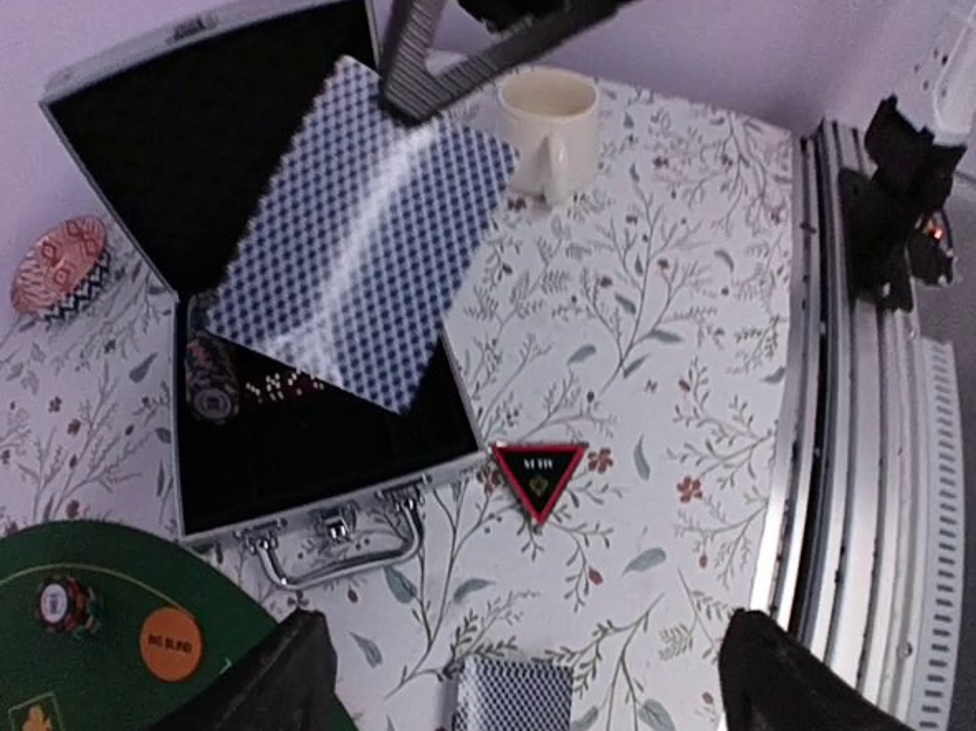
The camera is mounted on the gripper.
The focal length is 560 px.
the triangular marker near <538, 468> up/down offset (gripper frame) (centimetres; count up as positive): -12.7
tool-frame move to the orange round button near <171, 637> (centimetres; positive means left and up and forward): (22.7, -19.4, 11.4)
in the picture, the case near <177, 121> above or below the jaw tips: above
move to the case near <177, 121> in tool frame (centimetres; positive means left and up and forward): (21.0, 9.8, 24.6)
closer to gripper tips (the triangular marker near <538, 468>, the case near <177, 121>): triangular marker
